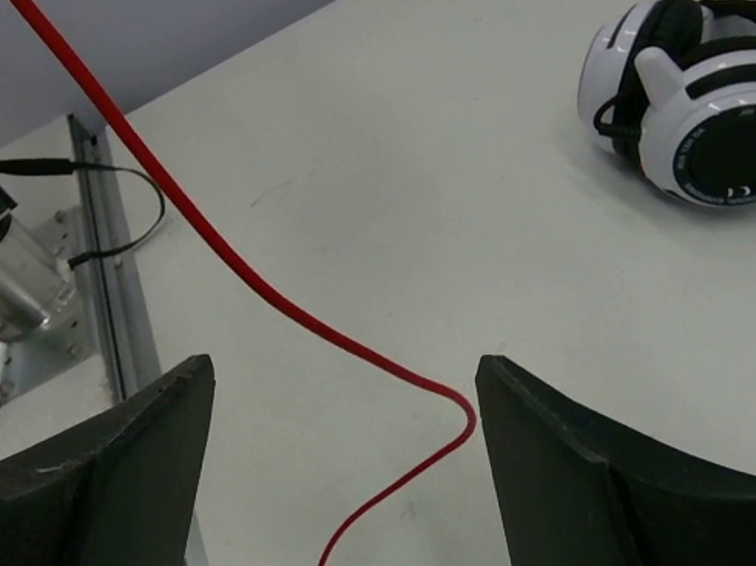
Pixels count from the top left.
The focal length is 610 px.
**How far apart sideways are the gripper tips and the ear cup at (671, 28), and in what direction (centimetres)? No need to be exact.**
19 centimetres right

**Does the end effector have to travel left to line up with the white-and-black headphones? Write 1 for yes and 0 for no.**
0

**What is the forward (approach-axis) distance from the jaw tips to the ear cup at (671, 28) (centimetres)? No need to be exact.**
about 26 centimetres

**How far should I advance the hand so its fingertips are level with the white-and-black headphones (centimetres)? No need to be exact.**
about 19 centimetres

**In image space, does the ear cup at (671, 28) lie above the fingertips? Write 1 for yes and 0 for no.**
1

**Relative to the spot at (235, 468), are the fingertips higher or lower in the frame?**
higher

